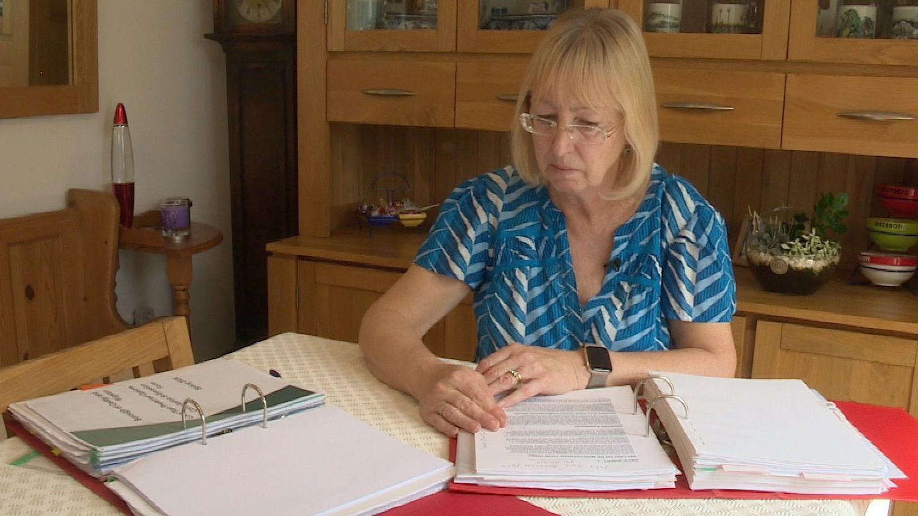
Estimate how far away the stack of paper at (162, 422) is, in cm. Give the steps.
Opposite edges: (8, 410), (323, 398)
Real size ≈ 38.6 cm
Apparent size = √((323 - 8)² + (410 - 398)²) = 315 px
Focal length ≈ 940 px
Distance = focal length · real size / apparent size = 940 · 38.6 / 315 = 115.2 cm
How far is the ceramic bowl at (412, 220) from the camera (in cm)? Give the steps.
Opposite edges: (398, 217), (427, 216)
Real size ≈ 8.6 cm
Apparent size = √((427 - 398)² + (217 - 216)²) = 29 px
Distance = focal length · real size / apparent size = 940 · 8.6 / 29 = 278.8 cm
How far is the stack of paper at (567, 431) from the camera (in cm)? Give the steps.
Opposite edges: (455, 468), (678, 468)
Real size ≈ 26.3 cm
Apparent size = 678 - 455 = 223 px
Distance = focal length · real size / apparent size = 940 · 26.3 / 223 = 110.9 cm
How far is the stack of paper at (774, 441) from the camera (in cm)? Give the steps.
Opposite edges: (641, 384), (905, 478)
Real size ≈ 32.4 cm
Apparent size = √((905 - 641)² + (478 - 384)²) = 280 px
Distance = focal length · real size / apparent size = 940 · 32.4 / 280 = 108.8 cm
